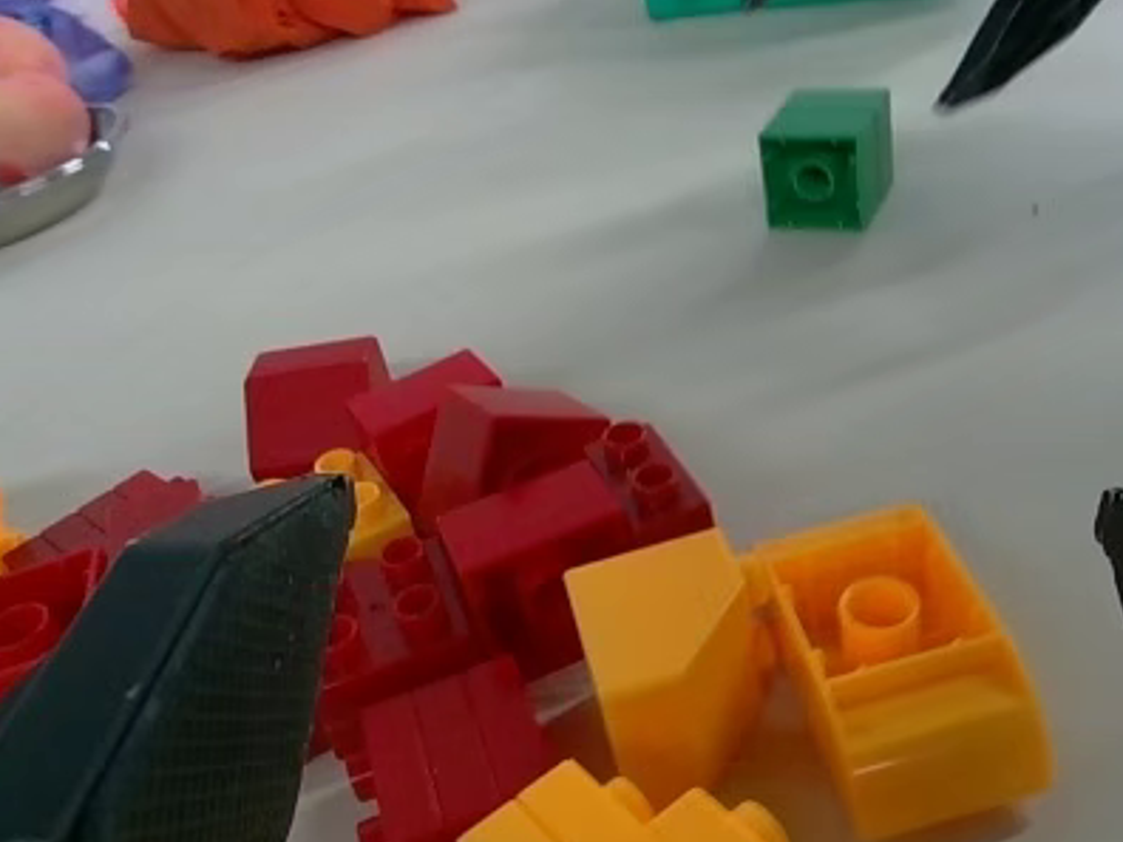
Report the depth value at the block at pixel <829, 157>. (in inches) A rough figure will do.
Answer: That's 13 in.
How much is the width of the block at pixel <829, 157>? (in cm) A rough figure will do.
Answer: I'd say 4 cm.
